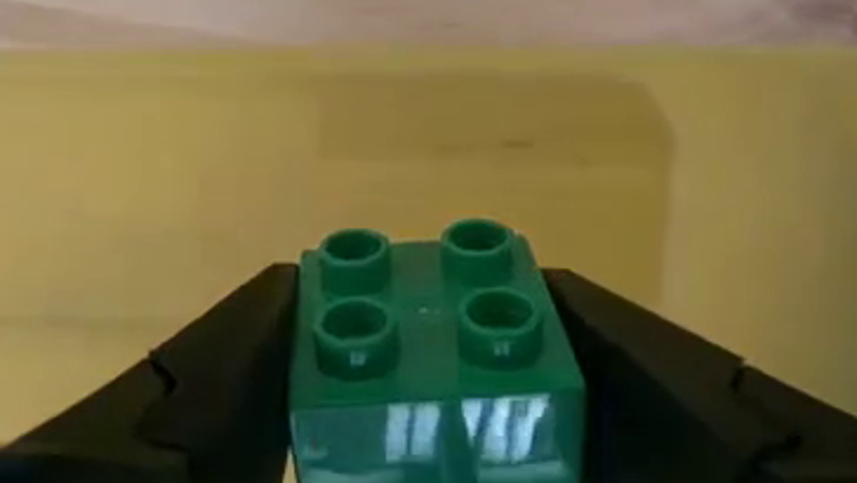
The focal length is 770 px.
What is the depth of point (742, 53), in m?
0.141
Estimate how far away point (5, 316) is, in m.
0.160
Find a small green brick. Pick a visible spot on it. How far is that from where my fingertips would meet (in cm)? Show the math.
Where the fingertips would meet: pixel (424, 297), depth ≈ 10.9 cm
Small green brick: pixel (434, 366), depth ≈ 8.6 cm
Ahead = object depth − fingertip depth = 8.6 − 10.9 = -2.3 cm
Right of the fingertips ≈ -0.1 cm
Down from the fingertips ≈ 0.4 cm
Distance = √(ahead² + right² + down²) = √((-2.3)² + (-0.1)² + 0.4²) = 2.3 cm
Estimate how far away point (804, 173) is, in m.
0.145
